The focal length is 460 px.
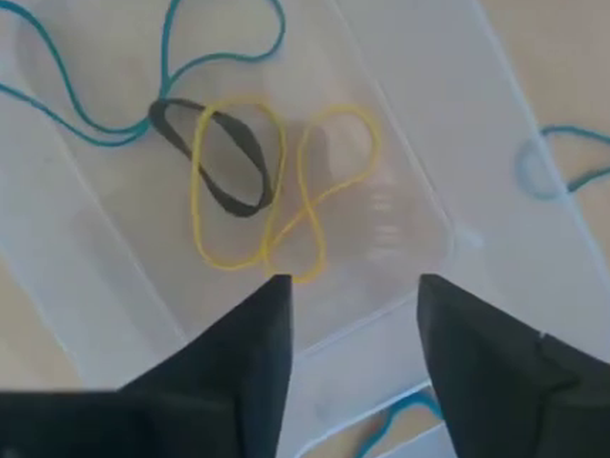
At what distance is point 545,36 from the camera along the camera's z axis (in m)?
0.175

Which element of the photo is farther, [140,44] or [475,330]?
[140,44]

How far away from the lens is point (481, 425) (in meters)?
0.076

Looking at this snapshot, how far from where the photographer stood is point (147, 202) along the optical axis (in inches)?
7.15

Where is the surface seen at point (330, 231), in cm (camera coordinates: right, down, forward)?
(1.0, 0.1, 18.5)

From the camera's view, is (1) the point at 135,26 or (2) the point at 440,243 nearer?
(1) the point at 135,26

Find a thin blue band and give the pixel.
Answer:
(68, 90)

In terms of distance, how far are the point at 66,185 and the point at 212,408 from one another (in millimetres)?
154

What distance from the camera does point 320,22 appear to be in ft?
0.560

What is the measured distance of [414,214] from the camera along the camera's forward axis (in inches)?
7.32

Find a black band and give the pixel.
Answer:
(222, 157)

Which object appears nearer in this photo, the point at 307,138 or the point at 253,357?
the point at 253,357

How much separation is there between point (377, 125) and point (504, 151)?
5.2 centimetres

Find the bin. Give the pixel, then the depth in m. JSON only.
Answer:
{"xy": [447, 134], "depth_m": 0.181}

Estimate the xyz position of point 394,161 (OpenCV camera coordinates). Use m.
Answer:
(0.035, -0.026, 0.181)

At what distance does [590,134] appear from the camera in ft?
0.599

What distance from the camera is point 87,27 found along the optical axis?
16.8 cm

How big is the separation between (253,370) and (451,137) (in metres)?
0.141

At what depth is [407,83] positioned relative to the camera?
177mm

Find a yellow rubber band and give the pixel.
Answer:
(275, 191)

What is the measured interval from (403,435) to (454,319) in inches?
5.63
